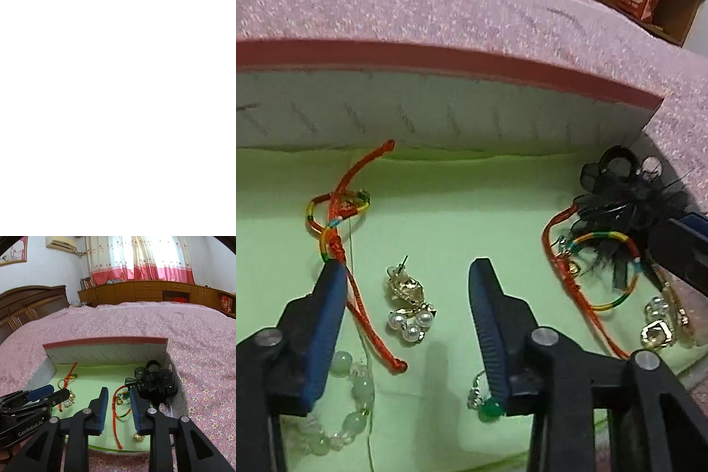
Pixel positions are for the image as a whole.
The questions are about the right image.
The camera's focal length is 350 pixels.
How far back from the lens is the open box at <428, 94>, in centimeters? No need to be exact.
Close to 17 cm.
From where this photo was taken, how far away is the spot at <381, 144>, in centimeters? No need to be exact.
It's about 19 cm away.
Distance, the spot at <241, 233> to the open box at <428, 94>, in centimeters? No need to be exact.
About 11 cm, straight-line.
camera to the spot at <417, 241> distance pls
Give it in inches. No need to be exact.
Roughly 6 in.
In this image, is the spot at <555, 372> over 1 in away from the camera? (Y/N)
Y
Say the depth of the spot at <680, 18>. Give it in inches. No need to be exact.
It's about 60 in away.
